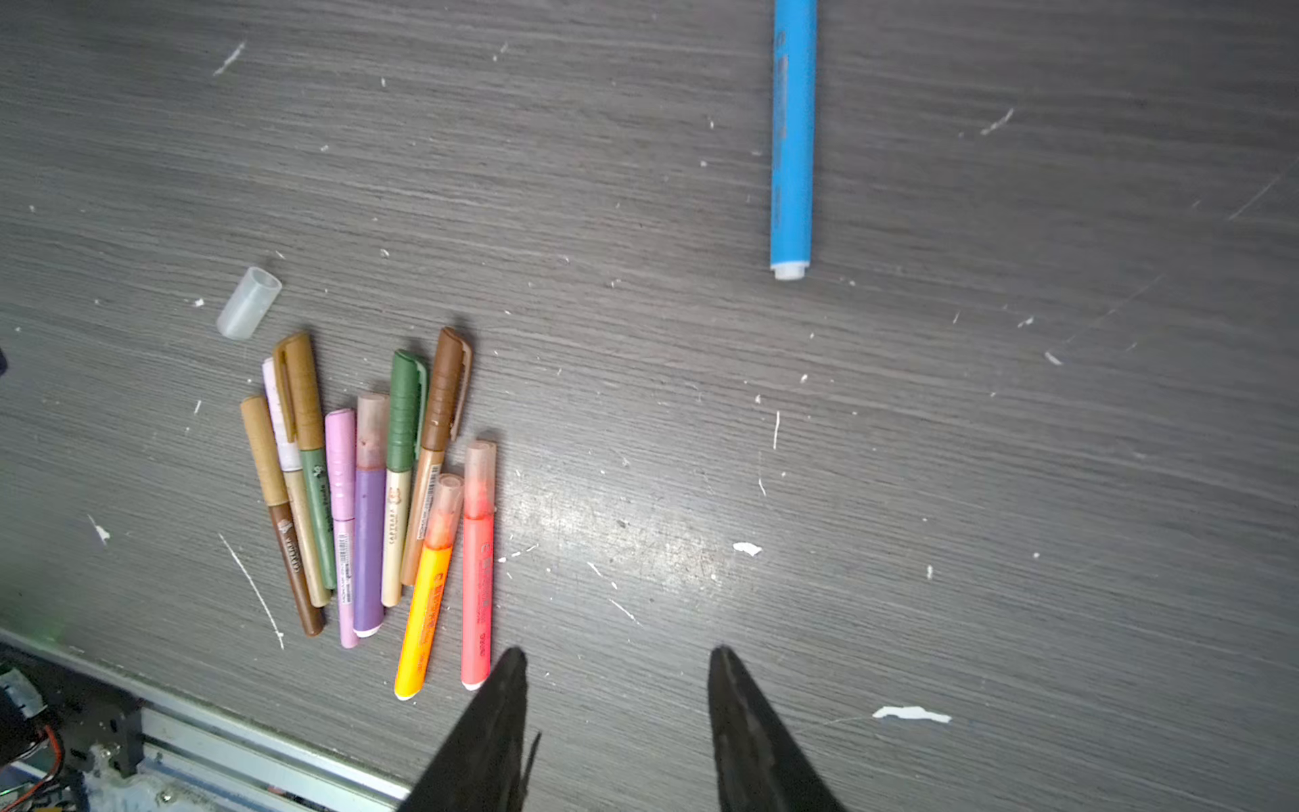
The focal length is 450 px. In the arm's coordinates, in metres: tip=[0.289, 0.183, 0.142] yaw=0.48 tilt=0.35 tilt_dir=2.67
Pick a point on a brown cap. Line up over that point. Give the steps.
Brown cap: pixel (453, 362)
Spot straight below the gripper: (689, 471)
Offset right in the image ≈ -0.115 m
Offset up in the image ≈ 0.048 m
Image right, in the arm's axes = (cos(yaw), sin(yaw)) = (cos(0.48), sin(0.48)) = (0.887, 0.462)
Image up, in the arm's axes = (-sin(yaw), cos(yaw)) = (-0.462, 0.887)
Move = offset right * image right + offset up * image up = -0.115 * (0.887, 0.462) + 0.048 * (-0.462, 0.887) = (-0.124, -0.011) m
New position = tip + move = (0.289, 0.183) + (-0.124, -0.011) = (0.165, 0.172) m
Distance to move = sqrt((-0.124)^2 + (-0.011)^2) = 0.124 m
Lined up before the move (within 0.02 m)? 0.124 >= 0.02, so no
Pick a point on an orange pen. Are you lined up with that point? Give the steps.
Orange pen: pixel (448, 494)
Spot straight below the gripper: (689, 471)
Offset right in the image ≈ -0.122 m
Offset up in the image ≈ -0.016 m
Image right, in the arm's axes = (cos(yaw), sin(yaw)) = (cos(0.48), sin(0.48)) = (0.887, 0.462)
Image up, in the arm's axes = (-sin(yaw), cos(yaw)) = (-0.462, 0.887)
Move = offset right * image right + offset up * image up = -0.122 * (0.887, 0.462) + (-0.016) * (-0.462, 0.887) = (-0.101, -0.071) m
New position = tip + move = (0.289, 0.183) + (-0.101, -0.071) = (0.188, 0.112) m
Distance to move = sqrt((-0.101)^2 + (-0.071)^2) = 0.123 m
Lined up (within 0.02 m)? 0.123 >= 0.02, so no
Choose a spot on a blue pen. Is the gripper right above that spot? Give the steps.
Blue pen: pixel (795, 252)
Spot straight below the gripper: (689, 471)
Offset right in the image ≈ 0.041 m
Offset up in the image ≈ 0.094 m
Image right, in the arm's axes = (cos(yaw), sin(yaw)) = (cos(0.48), sin(0.48)) = (0.887, 0.462)
Image up, in the arm's axes = (-sin(yaw), cos(yaw)) = (-0.462, 0.887)
Move = offset right * image right + offset up * image up = 0.041 * (0.887, 0.462) + 0.094 * (-0.462, 0.887) = (-0.007, 0.102) m
New position = tip + move = (0.289, 0.183) + (-0.007, 0.102) = (0.282, 0.285) m
Distance to move = sqrt((-0.007)^2 + 0.102^2) = 0.102 m
Lined up (within 0.02 m)? 0.102 >= 0.02, so no
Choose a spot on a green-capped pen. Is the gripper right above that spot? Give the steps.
Green-capped pen: pixel (408, 396)
Spot straight below the gripper: (689, 471)
Offset right in the image ≈ -0.142 m
Offset up in the image ≈ 0.031 m
Image right, in the arm's axes = (cos(yaw), sin(yaw)) = (cos(0.48), sin(0.48)) = (0.887, 0.462)
Image up, in the arm's axes = (-sin(yaw), cos(yaw)) = (-0.462, 0.887)
Move = offset right * image right + offset up * image up = -0.142 * (0.887, 0.462) + 0.031 * (-0.462, 0.887) = (-0.140, -0.038) m
New position = tip + move = (0.289, 0.183) + (-0.140, -0.038) = (0.149, 0.145) m
Distance to move = sqrt((-0.140)^2 + (-0.038)^2) = 0.145 m
Lined up (within 0.02 m)? 0.145 >= 0.02, so no
